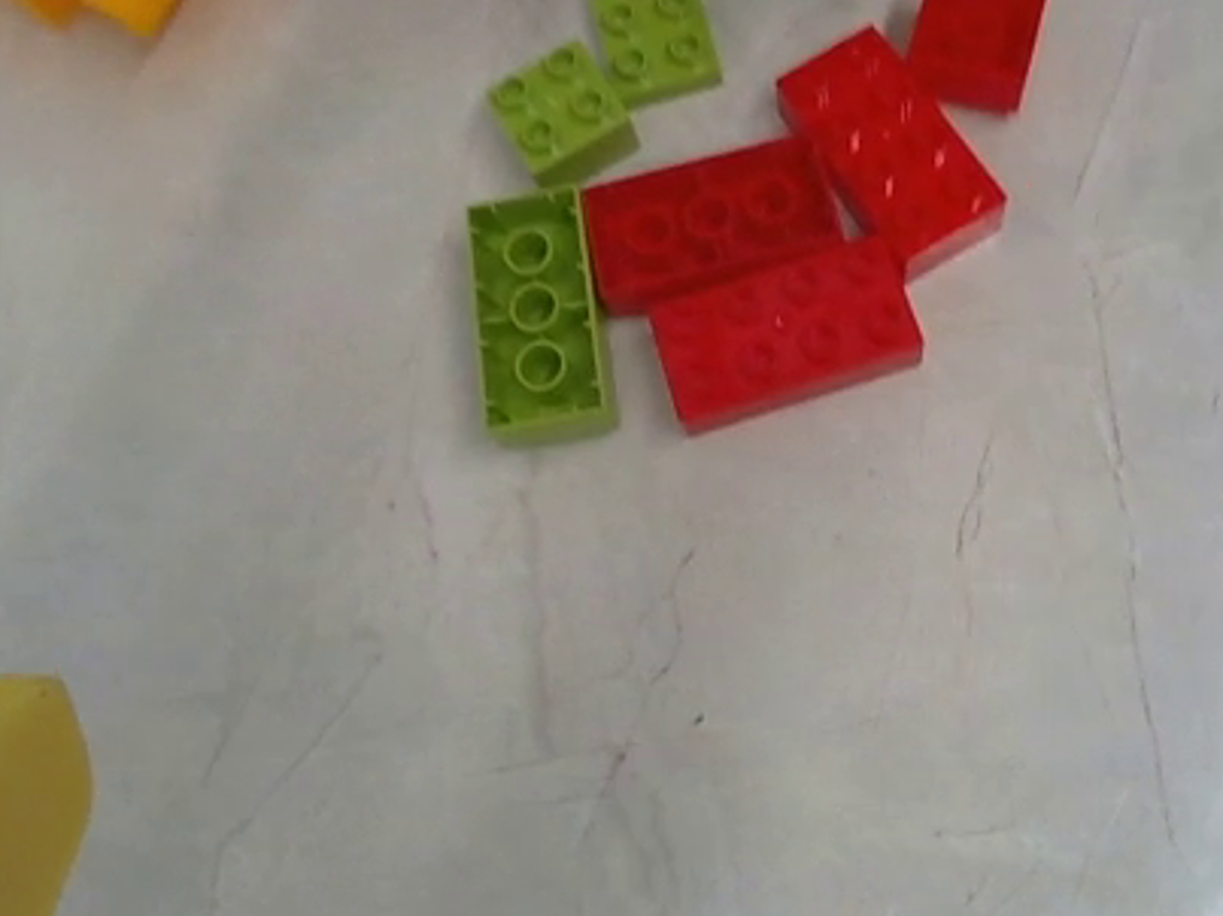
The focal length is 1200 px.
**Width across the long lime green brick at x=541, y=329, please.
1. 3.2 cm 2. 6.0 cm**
1

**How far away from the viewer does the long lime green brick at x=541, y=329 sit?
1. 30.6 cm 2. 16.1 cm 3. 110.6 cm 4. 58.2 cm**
1

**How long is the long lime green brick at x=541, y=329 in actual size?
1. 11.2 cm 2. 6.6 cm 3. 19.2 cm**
2

